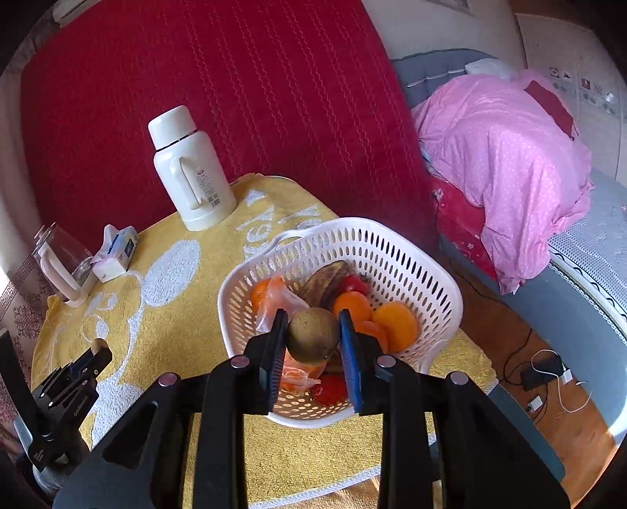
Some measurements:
Input: What's the depth of the white basket at pixel (415,255) in this frame in cm? Don't guess: give null if it isn't shown.
Output: 18.7 centimetres
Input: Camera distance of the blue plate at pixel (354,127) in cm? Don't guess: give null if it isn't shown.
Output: null
Input: how far between the spot at (371,310) and the spot at (389,121)
In cm, please.
Output: 95.4 centimetres
